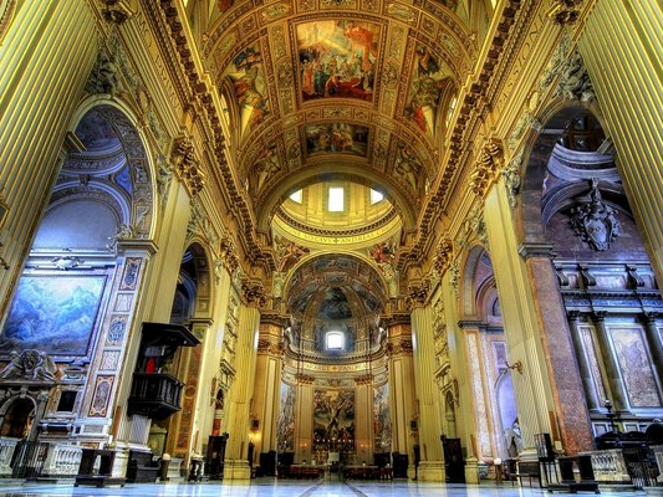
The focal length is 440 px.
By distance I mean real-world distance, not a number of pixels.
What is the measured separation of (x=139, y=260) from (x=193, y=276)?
5.54 metres

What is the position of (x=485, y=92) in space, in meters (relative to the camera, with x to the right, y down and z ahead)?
(3.85, -3.89, 10.90)

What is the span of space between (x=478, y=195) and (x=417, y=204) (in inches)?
305

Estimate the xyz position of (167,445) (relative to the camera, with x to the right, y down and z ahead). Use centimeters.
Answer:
(-411, 494, 1110)

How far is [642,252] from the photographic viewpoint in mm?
12190

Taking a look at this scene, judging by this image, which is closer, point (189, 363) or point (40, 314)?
point (40, 314)

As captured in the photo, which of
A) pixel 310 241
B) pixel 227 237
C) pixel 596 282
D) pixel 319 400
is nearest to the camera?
pixel 596 282

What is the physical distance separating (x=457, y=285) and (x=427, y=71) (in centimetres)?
714

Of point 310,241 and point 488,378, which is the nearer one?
point 488,378

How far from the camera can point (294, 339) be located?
109 feet

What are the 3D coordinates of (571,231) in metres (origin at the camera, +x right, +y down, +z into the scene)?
(6.86, -0.48, 12.45)

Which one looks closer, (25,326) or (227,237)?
(25,326)

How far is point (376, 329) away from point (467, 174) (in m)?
22.5

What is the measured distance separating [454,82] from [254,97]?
6864 millimetres

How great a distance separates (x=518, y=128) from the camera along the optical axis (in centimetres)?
942

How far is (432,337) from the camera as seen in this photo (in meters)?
17.4

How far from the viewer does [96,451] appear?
682 cm

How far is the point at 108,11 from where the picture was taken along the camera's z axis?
7.27 meters

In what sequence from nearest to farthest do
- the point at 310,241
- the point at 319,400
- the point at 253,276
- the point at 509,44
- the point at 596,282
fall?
the point at 509,44 → the point at 596,282 → the point at 253,276 → the point at 310,241 → the point at 319,400

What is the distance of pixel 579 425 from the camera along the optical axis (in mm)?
7352

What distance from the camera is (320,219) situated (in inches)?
1110

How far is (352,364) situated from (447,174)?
23.4 meters

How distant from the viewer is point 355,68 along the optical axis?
15809 mm
